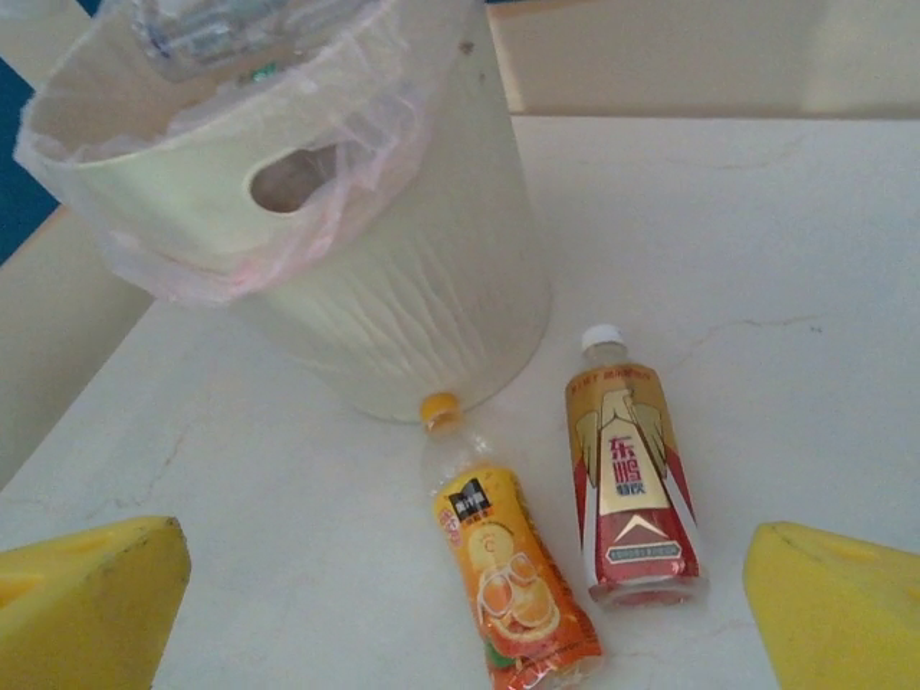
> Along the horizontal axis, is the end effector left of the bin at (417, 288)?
No.
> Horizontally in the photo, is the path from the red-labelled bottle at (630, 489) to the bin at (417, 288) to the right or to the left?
left
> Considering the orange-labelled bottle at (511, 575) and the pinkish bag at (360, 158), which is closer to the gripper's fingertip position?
pinkish bag
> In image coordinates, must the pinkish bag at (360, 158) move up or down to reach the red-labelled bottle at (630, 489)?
down
